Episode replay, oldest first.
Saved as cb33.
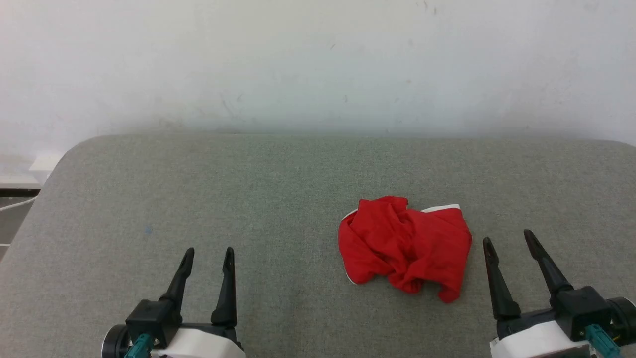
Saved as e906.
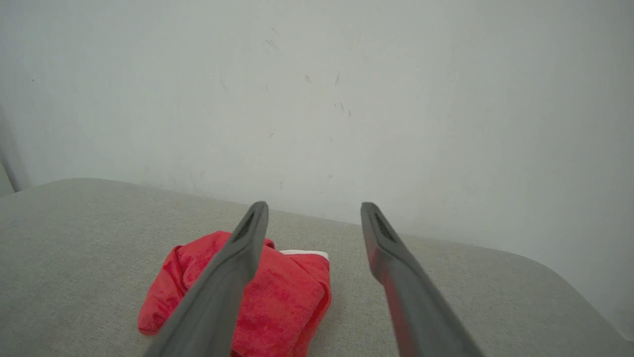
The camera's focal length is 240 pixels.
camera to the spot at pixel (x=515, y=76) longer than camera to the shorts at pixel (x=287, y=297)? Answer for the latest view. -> yes
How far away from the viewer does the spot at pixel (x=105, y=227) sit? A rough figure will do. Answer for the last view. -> 367 mm
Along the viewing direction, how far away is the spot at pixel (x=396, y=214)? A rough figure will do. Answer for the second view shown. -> 587 mm
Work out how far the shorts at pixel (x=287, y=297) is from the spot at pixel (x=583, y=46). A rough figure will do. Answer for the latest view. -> 621 mm
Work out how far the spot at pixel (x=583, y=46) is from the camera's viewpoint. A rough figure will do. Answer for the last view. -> 388 mm
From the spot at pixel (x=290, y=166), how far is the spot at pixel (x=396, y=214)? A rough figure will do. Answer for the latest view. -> 284 mm
